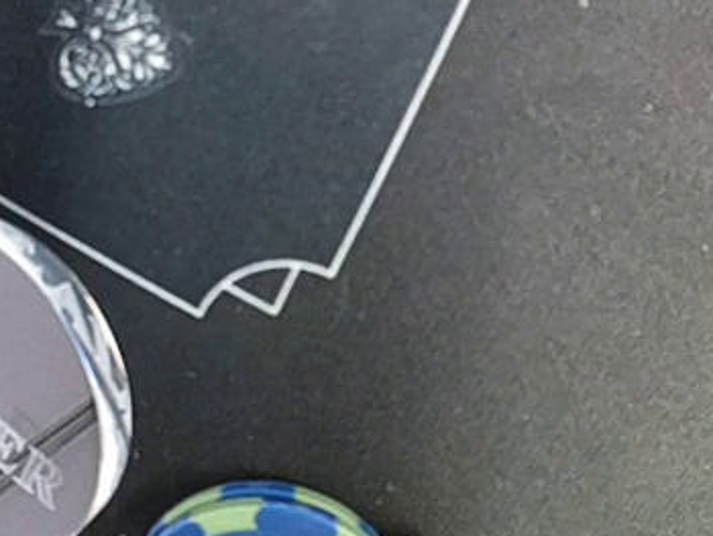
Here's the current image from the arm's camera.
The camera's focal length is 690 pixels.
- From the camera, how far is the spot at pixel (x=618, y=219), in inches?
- 3.4 in
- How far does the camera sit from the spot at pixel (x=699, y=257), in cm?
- 8.6 cm
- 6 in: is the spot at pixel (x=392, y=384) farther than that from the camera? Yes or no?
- no
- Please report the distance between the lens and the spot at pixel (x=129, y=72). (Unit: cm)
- 9.0 cm
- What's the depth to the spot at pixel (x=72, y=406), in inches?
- 3.7 in
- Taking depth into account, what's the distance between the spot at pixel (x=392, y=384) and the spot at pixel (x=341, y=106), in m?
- 0.038 m
